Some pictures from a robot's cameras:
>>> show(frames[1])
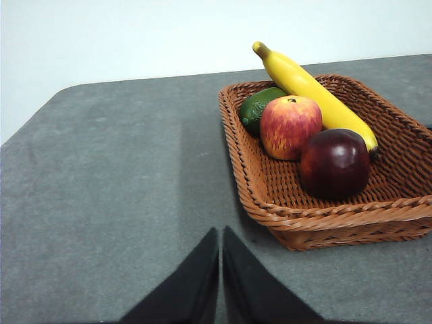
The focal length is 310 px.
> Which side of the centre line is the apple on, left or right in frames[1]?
right
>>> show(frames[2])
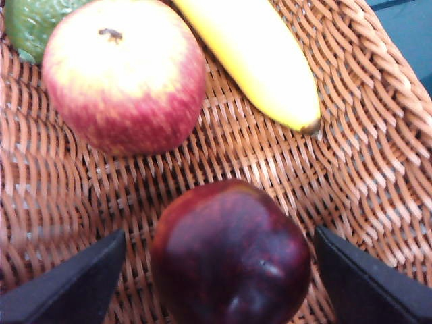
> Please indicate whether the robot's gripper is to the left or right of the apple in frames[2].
right
